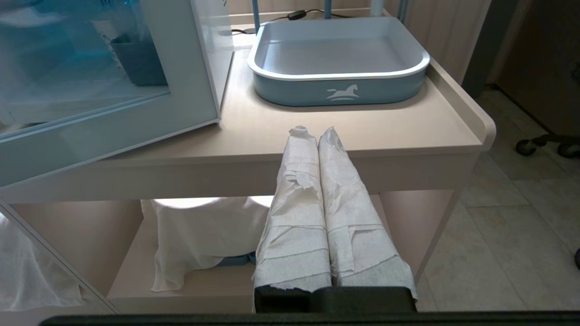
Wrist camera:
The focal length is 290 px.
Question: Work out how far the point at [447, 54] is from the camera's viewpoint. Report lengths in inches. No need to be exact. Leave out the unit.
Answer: 41

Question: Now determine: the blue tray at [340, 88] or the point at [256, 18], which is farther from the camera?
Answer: point at [256, 18]

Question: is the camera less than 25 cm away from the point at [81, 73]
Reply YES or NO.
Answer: NO

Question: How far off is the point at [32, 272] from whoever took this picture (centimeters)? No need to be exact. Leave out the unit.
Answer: 79

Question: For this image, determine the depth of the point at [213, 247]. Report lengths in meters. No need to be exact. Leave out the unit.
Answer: 0.79

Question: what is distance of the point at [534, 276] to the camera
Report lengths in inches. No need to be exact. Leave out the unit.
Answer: 48

